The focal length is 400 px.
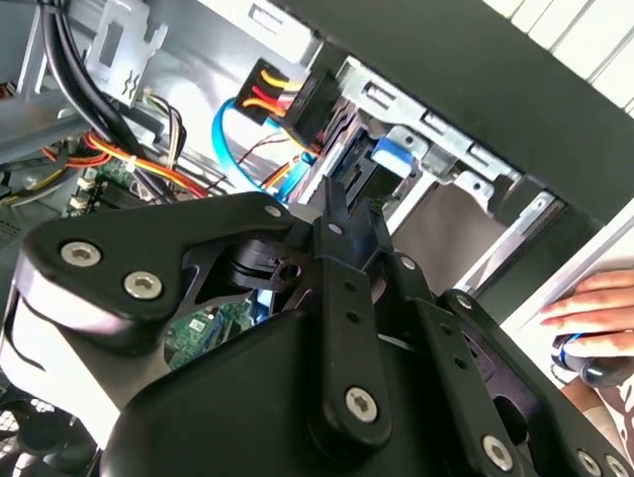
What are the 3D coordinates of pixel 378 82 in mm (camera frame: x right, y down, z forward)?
(22, -55, 141)

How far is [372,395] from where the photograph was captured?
6.6cm

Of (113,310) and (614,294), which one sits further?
(614,294)

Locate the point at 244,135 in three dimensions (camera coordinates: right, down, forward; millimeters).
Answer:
(-59, -83, 321)

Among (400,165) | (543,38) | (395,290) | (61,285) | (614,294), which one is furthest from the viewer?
(614,294)

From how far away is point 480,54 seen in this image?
13.2cm

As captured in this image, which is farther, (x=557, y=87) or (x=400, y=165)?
(x=400, y=165)

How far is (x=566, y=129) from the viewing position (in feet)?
0.46

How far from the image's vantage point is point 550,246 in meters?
0.16

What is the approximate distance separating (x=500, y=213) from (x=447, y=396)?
0.359ft

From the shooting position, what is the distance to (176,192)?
28.9 centimetres

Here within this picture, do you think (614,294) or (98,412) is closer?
(98,412)

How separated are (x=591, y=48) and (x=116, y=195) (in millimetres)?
382

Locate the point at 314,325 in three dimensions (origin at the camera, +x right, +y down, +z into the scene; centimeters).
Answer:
(0.0, 1.8, 8.1)

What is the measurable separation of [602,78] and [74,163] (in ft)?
1.30

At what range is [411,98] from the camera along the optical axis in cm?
14.3

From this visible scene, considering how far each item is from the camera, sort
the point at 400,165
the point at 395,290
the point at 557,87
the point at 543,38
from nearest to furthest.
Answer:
the point at 395,290 → the point at 557,87 → the point at 400,165 → the point at 543,38

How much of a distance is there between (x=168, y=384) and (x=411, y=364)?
2.01 inches

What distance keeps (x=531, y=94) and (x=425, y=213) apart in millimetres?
176

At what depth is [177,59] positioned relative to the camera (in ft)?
0.97

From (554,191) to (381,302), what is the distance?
0.09m

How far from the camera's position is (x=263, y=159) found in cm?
33.0

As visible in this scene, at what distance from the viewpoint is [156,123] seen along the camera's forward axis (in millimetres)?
313
